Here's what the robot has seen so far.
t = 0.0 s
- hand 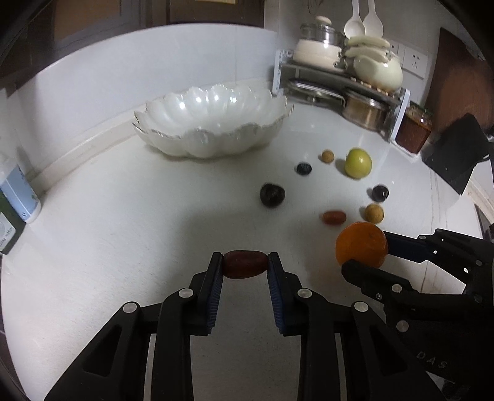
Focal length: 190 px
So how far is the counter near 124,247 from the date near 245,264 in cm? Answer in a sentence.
Between the counter near 124,247 and the date near 245,264, the distance is 15.1 cm.
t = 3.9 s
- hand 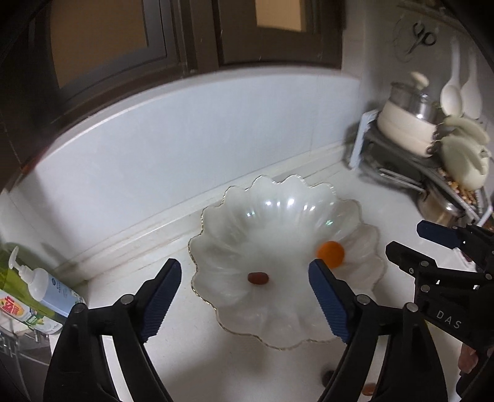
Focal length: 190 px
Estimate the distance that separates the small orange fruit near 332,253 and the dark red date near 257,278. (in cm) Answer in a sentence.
Measured in 3D, the distance from the small orange fruit near 332,253 to the dark red date near 257,278 is 11.9 cm.
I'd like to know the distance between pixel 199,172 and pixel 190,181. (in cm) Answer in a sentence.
Taking depth into account, pixel 199,172 and pixel 190,181 are 2.2 cm apart.
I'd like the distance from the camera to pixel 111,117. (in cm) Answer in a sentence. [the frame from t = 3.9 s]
The distance between the lens and pixel 111,117 is 17.5 cm.
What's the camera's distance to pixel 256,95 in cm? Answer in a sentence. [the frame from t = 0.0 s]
In camera coordinates, pixel 256,95 has a depth of 37.0 cm.
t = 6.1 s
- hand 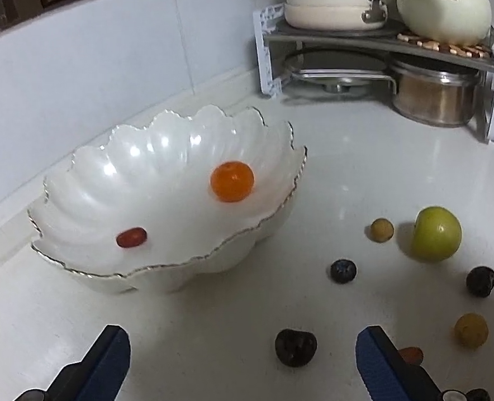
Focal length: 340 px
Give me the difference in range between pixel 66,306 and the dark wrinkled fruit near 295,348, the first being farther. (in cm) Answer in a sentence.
The depth of pixel 66,306 exceeds that of the dark wrinkled fruit near 295,348 by 7.6 cm.
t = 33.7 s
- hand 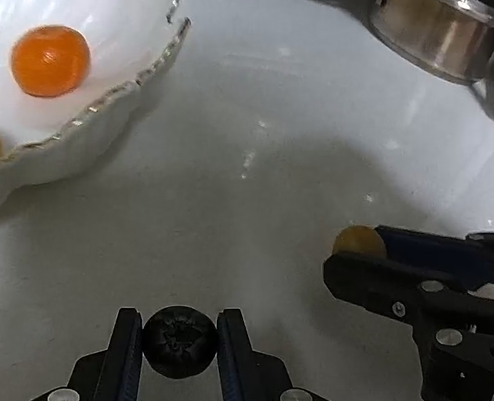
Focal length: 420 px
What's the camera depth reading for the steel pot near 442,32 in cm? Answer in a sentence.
Measured from the camera, the steel pot near 442,32 is 35.2 cm away.
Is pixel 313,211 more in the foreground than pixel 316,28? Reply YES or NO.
YES
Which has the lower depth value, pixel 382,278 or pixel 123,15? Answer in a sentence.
Looking at pixel 382,278 and pixel 123,15, what sits nearer the lens is pixel 382,278.
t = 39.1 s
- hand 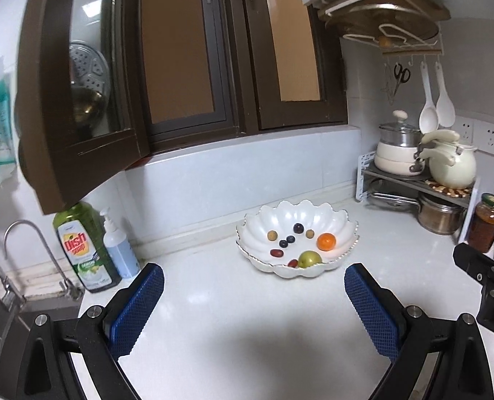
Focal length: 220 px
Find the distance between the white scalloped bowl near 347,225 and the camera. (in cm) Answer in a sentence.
The white scalloped bowl near 347,225 has a depth from the camera of 49.6 cm.
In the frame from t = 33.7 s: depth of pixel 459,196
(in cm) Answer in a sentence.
From the lens, pixel 459,196 is about 26.1 cm away.
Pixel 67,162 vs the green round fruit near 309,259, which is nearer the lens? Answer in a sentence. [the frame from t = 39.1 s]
In the depth comparison of pixel 67,162 and the green round fruit near 309,259, the closer one is pixel 67,162.
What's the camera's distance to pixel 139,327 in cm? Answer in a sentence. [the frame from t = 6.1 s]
The camera is separated from pixel 139,327 by 26.3 cm.
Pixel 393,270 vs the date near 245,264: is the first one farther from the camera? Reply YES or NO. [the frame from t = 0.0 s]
YES
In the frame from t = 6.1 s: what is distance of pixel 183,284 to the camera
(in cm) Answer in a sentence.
The camera is separated from pixel 183,284 by 26.8 cm.
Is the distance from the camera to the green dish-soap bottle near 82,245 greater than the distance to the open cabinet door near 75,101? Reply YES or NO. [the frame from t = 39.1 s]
YES
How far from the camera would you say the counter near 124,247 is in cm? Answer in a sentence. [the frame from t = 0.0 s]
The counter near 124,247 sits 17.9 cm from the camera.
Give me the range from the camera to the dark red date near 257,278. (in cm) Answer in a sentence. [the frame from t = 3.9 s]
The dark red date near 257,278 appears at a camera distance of 26.5 cm.
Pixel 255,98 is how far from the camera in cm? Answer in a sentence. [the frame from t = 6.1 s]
Pixel 255,98 sits 62.8 cm from the camera.
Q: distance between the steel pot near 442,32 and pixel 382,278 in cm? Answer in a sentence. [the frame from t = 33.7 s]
A straight line from the steel pot near 442,32 to pixel 382,278 would be 32.5 cm long.
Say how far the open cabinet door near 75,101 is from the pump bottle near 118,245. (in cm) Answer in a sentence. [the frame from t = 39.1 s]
The estimated distance from the pump bottle near 118,245 to the open cabinet door near 75,101 is 32.8 cm.
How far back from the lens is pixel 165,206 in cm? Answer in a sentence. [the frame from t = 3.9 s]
Pixel 165,206 is at a depth of 31.3 cm.
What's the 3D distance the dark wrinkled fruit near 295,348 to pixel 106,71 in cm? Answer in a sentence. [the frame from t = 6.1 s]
Measured in 3D, the distance from the dark wrinkled fruit near 295,348 to pixel 106,71 is 40.8 cm.
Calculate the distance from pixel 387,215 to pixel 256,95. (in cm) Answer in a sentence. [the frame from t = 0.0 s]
The vector from pixel 387,215 to pixel 256,95 has a length of 35.3 cm.
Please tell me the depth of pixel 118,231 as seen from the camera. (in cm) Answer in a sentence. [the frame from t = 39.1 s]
The distance between the lens and pixel 118,231 is 45.0 cm.
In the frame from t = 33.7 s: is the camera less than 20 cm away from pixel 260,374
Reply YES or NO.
YES
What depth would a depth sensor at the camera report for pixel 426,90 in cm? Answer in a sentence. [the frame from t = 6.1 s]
Measured from the camera, pixel 426,90 is 45.2 cm away.
